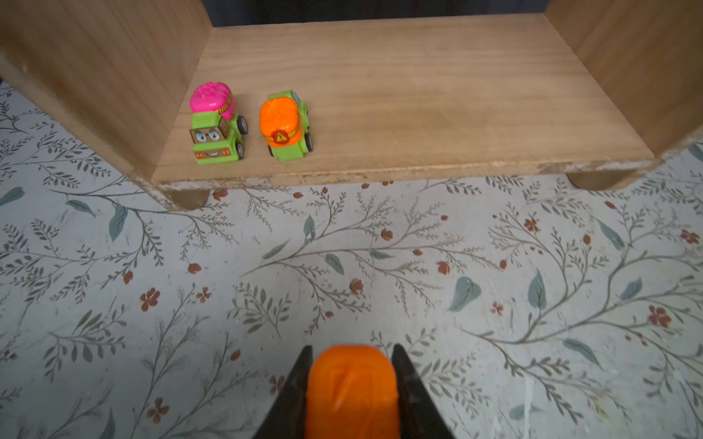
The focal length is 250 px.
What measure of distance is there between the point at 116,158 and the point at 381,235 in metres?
0.200

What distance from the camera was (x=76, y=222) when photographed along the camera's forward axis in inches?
9.53

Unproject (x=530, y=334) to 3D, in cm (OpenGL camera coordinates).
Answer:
(13.8, -8.3, -19.1)

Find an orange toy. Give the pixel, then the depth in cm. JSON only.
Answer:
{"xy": [352, 395], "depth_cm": 7.0}

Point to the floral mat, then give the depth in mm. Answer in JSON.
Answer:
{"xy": [380, 266], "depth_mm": 218}

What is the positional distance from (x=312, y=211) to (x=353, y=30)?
188mm

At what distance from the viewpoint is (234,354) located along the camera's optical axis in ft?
0.618

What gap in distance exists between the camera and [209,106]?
0.168 meters

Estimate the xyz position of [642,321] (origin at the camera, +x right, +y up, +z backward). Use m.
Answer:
(0.228, -0.075, -0.194)

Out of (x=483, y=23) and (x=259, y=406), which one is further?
(x=483, y=23)

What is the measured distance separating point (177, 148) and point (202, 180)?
0.039m

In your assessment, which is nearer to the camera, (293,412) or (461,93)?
(293,412)

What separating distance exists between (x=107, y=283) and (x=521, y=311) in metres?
0.351

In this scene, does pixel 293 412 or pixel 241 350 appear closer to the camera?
pixel 293 412

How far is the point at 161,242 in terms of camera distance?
0.231 meters

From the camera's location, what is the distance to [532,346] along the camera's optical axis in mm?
187

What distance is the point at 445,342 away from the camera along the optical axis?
190 millimetres

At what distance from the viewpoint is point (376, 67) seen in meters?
0.236

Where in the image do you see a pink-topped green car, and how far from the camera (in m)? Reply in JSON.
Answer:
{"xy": [215, 125], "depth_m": 0.164}

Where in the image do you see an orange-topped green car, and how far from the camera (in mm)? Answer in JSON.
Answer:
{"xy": [285, 125], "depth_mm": 156}

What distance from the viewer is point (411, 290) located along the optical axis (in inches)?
8.18
